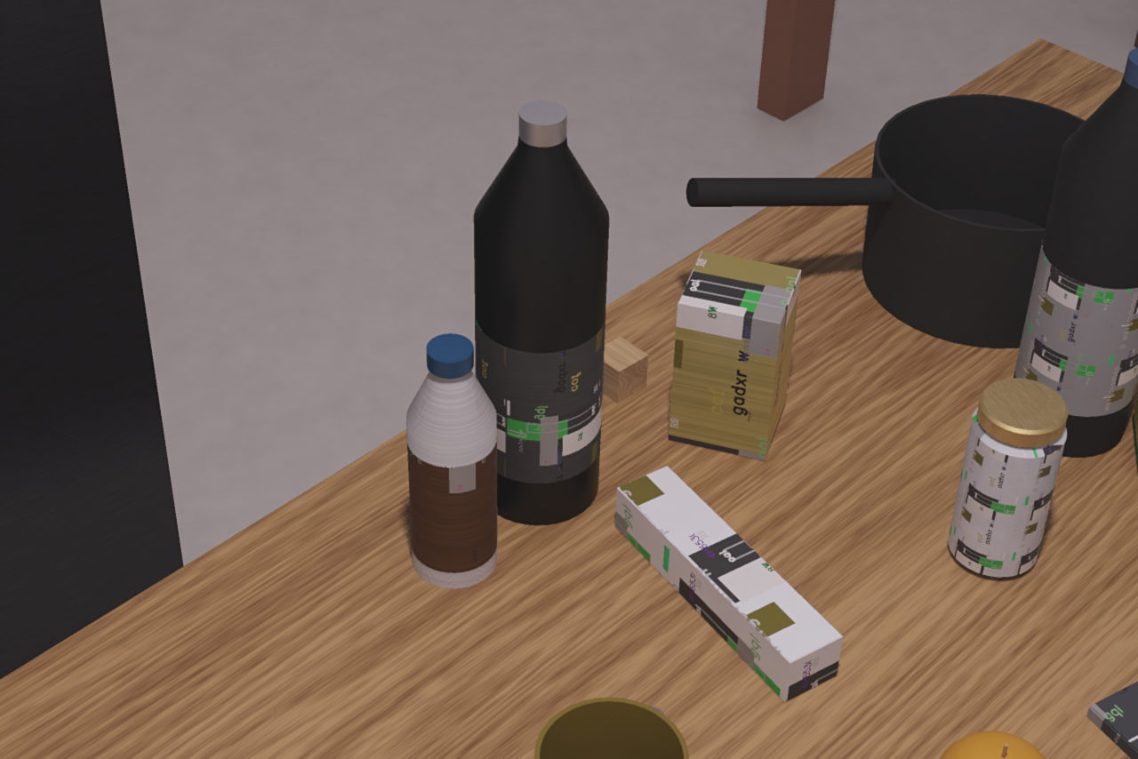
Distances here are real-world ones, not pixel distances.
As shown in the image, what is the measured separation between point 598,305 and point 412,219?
1.759m

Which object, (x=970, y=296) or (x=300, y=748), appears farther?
(x=970, y=296)

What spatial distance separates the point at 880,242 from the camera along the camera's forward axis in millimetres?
1546

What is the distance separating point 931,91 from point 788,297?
2071 mm

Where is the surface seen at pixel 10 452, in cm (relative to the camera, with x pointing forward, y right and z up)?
(203.8, -58.9, -7.7)

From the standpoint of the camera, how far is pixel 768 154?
10.385 ft

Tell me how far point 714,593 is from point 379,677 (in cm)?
22.5

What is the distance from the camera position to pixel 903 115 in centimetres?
158.9

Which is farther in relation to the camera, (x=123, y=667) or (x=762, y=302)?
(x=762, y=302)

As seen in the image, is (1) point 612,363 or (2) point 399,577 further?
(1) point 612,363

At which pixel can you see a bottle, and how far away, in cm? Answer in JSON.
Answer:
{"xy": [542, 321], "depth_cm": 125.0}

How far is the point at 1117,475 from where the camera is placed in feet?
4.654

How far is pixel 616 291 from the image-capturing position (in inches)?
112.73

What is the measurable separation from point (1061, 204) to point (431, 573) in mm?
499

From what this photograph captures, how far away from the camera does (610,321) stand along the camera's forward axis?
5.084ft

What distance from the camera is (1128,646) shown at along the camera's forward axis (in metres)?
1.285

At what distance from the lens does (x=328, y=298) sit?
2837mm

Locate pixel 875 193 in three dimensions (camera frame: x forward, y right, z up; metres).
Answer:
(1.500, 0.237, 0.144)
